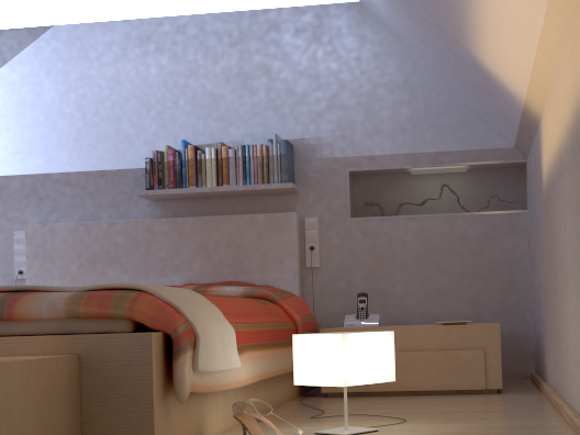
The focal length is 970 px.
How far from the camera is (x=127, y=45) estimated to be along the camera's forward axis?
5.99 m

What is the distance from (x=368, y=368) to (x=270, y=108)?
2.91 m

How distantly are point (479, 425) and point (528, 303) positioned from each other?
2.28 meters

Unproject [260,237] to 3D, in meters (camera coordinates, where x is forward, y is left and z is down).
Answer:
(5.62, 0.17, 0.12)

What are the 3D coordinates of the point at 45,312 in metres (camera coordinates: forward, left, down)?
(2.80, 0.70, 0.27)

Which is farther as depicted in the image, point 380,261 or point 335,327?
point 380,261

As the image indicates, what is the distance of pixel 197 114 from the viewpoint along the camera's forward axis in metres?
5.87

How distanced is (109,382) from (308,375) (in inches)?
29.1

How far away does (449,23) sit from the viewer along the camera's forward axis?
429 cm

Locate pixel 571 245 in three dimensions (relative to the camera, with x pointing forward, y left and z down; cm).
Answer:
(312, -91, 9)

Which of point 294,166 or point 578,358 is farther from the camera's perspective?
point 294,166

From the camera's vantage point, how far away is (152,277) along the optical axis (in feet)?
18.8

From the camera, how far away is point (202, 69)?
5.89 metres

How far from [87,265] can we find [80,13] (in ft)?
5.02

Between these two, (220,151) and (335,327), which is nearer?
(335,327)

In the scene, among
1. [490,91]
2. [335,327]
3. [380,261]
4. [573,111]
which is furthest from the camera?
[380,261]

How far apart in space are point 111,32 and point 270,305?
2.38 m

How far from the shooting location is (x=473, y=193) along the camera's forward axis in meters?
5.81

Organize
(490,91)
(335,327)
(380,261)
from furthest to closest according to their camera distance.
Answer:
1. (380,261)
2. (335,327)
3. (490,91)

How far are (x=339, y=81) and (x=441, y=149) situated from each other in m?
0.71

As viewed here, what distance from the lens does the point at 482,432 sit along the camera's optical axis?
3053mm

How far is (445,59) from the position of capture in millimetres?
5050

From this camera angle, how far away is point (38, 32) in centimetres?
611
